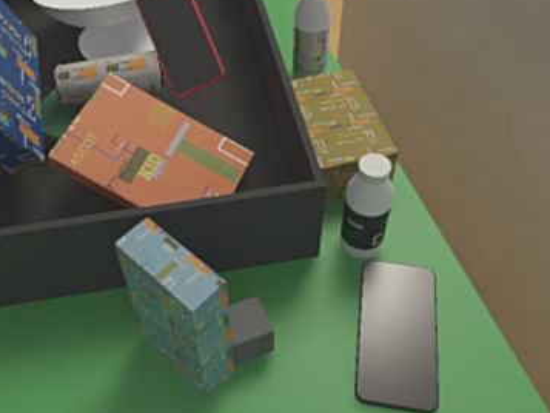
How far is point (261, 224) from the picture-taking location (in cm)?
64.7

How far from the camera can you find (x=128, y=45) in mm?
936

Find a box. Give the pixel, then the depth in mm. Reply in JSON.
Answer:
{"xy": [179, 305], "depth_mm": 498}

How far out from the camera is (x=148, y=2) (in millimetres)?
778

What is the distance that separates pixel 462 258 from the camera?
4.657 feet

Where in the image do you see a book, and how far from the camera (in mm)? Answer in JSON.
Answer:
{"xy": [145, 150], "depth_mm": 720}

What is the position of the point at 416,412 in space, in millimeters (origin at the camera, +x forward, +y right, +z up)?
(607, 127, -186)

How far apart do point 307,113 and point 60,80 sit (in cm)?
30.4

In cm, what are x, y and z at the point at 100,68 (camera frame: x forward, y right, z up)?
(77.0, -21.5, 17.0)

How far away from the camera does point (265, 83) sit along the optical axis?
2.771 feet

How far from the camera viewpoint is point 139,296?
1.859ft

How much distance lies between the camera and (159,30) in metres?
0.775

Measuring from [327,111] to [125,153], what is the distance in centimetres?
24.3

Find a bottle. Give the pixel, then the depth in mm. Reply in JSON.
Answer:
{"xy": [367, 207], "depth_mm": 646}

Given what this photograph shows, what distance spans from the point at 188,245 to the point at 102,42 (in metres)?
0.430

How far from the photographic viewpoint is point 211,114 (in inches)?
33.42
